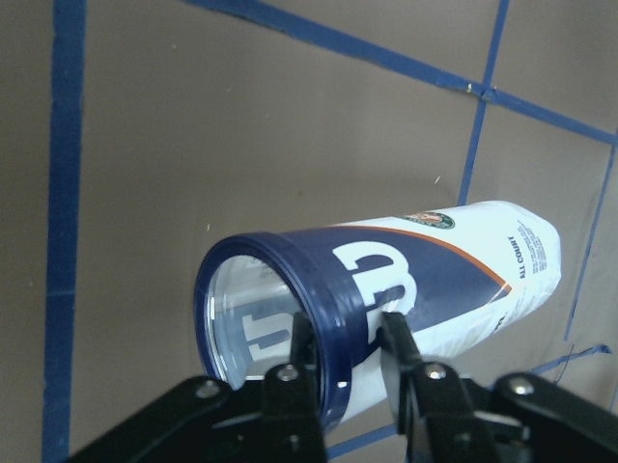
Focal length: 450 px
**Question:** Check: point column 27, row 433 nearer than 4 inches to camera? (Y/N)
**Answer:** N

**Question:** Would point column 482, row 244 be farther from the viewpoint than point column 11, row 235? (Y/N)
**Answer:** Y

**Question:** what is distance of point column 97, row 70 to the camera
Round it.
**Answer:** Looks like 6 inches.

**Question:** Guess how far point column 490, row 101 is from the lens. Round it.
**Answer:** Depth: 12 inches.

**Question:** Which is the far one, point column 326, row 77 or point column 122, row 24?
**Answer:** The more distant is point column 326, row 77.

